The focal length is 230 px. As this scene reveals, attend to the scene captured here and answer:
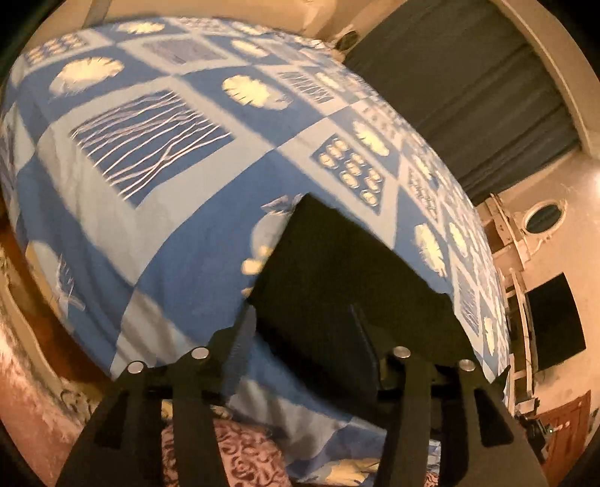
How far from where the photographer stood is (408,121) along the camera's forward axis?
2.326 m

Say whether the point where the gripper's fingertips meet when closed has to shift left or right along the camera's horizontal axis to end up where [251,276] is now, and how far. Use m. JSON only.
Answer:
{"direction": "left", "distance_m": 0.040}

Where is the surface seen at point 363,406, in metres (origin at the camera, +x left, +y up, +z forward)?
(-0.057, -0.143, 0.169)

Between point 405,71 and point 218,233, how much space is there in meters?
3.065

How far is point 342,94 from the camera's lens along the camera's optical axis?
643mm

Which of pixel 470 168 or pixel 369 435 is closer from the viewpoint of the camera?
pixel 369 435

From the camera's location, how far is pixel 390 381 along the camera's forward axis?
0.201 feet

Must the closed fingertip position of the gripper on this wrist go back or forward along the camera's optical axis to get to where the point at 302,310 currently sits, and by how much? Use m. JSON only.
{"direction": "forward", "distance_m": 0.049}

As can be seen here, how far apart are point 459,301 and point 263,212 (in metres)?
0.473

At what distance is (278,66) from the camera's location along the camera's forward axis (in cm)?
47.7

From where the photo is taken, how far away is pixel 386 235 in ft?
1.108

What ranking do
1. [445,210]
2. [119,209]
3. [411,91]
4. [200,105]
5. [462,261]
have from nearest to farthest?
[119,209], [200,105], [462,261], [445,210], [411,91]

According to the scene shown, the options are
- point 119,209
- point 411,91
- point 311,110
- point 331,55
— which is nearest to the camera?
point 119,209

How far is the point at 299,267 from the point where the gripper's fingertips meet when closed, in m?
0.072

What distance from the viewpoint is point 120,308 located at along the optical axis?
0.120 m

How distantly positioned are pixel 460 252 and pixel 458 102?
264.3 centimetres

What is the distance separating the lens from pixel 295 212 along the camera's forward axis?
234mm

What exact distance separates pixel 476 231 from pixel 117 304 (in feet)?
4.608

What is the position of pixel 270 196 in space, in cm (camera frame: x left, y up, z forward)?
(3.2, 5.7, 23.8)

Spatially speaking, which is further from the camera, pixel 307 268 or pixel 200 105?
pixel 200 105

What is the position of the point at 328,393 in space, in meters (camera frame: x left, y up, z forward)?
(-0.024, -0.123, 0.168)

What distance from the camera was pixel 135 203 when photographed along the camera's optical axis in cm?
14.8

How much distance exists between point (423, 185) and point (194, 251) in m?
0.689

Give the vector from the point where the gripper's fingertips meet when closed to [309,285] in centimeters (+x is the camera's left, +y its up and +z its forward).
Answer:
(-0.8, 0.5, 6.5)

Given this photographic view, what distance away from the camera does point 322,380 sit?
0.165 meters

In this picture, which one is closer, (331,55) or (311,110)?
(311,110)

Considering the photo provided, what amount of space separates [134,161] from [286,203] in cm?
16.6
